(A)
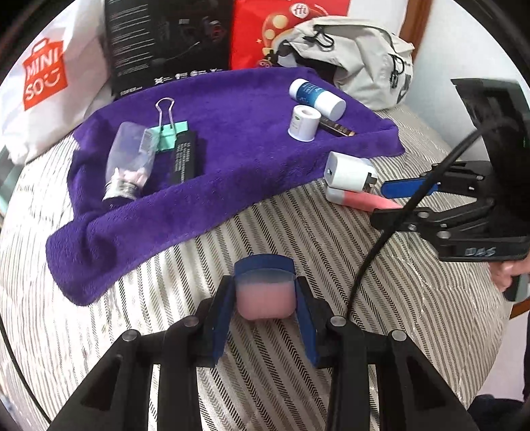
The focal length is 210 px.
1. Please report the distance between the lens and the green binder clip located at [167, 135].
17.5 cm.
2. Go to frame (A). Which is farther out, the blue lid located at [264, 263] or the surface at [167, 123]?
The surface at [167, 123].
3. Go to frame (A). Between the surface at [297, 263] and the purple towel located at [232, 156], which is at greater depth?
The purple towel located at [232, 156].
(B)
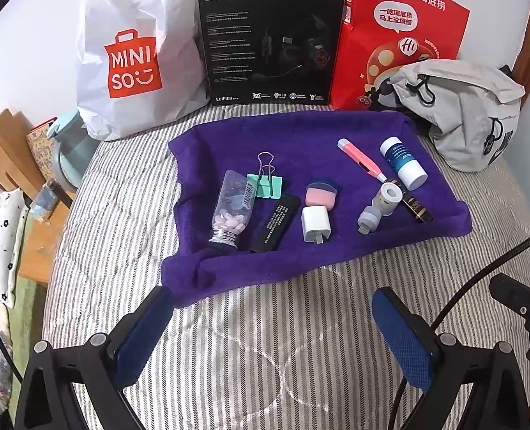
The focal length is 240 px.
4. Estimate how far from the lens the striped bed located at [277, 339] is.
20.4 cm.
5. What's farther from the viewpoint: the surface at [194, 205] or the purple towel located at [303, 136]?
The purple towel located at [303, 136].
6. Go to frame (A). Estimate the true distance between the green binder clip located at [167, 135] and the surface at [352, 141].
17.5 cm.
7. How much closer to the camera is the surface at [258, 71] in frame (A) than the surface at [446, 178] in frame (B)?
4.1 cm.
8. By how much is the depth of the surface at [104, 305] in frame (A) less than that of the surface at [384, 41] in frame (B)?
15.9 cm.
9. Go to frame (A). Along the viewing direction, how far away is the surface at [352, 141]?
17.3 cm.
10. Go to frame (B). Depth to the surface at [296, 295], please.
22.7 cm.
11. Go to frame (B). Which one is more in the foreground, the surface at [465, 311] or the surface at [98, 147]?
The surface at [465, 311].
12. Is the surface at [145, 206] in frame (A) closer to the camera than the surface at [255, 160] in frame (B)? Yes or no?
Yes.
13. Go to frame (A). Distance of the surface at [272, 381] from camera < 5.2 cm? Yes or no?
No.
